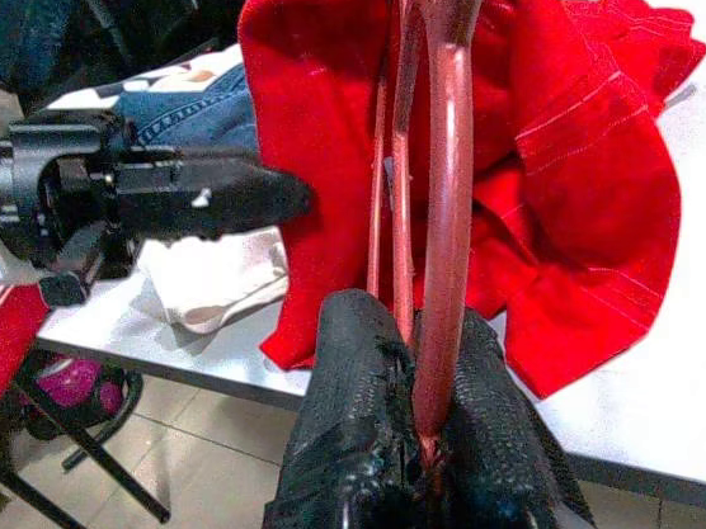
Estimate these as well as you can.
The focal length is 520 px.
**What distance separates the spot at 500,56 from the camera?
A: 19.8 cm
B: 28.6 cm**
A

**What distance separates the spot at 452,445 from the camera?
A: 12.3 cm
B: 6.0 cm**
B

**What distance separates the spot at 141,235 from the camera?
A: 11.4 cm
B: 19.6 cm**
B

